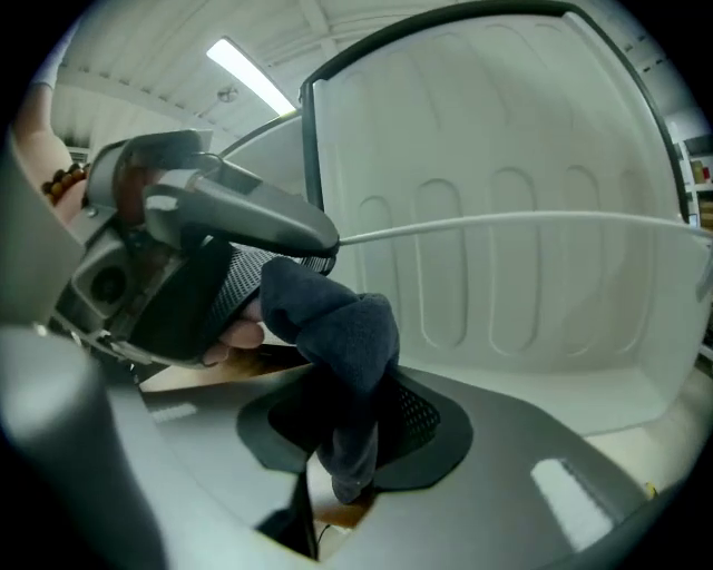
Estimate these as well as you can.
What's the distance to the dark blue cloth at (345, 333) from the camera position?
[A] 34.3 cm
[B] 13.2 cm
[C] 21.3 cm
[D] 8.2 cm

[D]

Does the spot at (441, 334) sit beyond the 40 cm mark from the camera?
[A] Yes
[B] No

[B]

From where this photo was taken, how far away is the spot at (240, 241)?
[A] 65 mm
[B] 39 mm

[A]

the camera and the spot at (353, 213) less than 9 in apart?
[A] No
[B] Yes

[B]

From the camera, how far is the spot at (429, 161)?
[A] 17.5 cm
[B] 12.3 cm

[B]

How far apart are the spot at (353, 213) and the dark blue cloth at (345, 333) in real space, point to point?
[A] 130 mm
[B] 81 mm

[A]

